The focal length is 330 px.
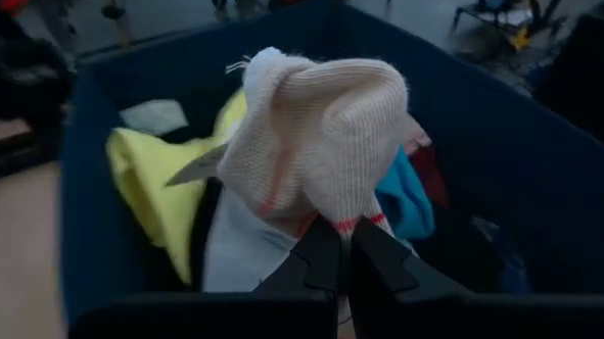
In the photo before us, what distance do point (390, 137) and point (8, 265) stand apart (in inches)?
21.74

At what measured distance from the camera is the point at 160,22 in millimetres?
2419

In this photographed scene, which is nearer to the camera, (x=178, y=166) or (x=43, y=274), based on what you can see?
(x=178, y=166)

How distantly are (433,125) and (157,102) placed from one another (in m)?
0.261

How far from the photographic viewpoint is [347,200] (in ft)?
0.306

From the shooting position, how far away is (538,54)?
1995mm

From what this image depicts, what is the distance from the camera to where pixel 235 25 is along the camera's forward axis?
1.017 feet

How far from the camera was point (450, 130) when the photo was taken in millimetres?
296

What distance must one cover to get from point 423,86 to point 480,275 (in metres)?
0.174

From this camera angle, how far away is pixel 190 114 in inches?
13.37

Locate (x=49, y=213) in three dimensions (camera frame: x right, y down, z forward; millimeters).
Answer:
(-374, 66, 495)

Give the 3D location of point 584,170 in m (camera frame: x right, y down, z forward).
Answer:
(0.190, 0.000, 0.218)

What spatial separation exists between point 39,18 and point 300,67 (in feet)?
8.017

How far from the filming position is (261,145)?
0.110m

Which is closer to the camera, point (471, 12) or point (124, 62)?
point (124, 62)

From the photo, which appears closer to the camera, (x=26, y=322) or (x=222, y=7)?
(x=26, y=322)

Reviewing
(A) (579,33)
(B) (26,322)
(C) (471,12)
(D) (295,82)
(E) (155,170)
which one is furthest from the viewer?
(C) (471,12)

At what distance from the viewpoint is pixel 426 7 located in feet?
8.356

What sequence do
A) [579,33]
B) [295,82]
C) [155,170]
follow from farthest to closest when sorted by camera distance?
[579,33]
[155,170]
[295,82]

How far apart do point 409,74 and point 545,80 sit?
1813 millimetres

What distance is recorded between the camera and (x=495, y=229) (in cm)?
27.3

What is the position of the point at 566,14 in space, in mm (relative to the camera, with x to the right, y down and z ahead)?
(1767, -1034, 2151)

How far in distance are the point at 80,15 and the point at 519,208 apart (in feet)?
10.016
